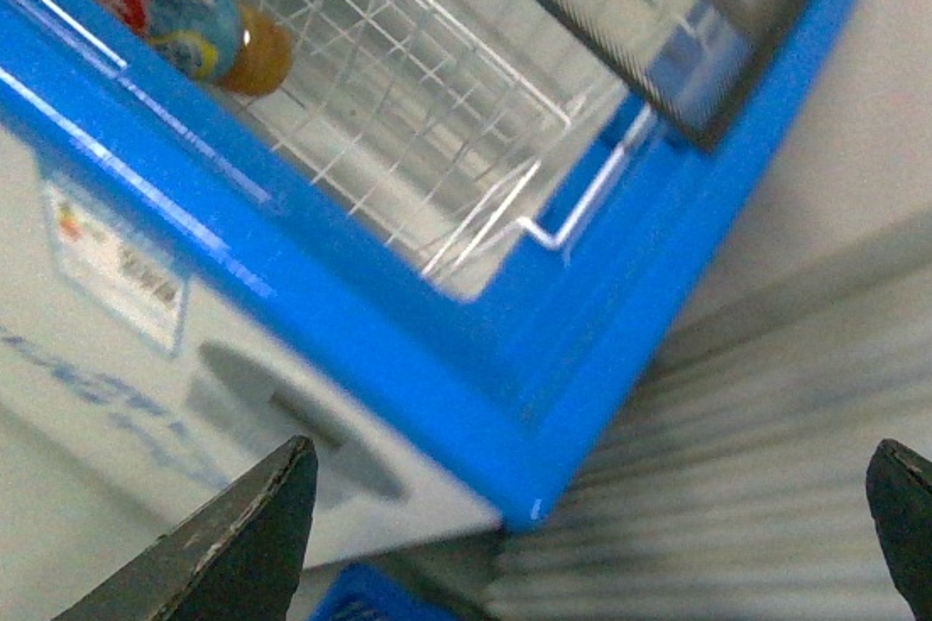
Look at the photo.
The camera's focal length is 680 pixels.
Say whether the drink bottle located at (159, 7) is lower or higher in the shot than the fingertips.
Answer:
higher
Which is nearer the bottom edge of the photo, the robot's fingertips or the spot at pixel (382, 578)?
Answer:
the spot at pixel (382, 578)
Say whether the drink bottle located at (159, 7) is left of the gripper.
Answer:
yep
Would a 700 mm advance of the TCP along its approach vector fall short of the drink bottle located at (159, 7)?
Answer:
nope
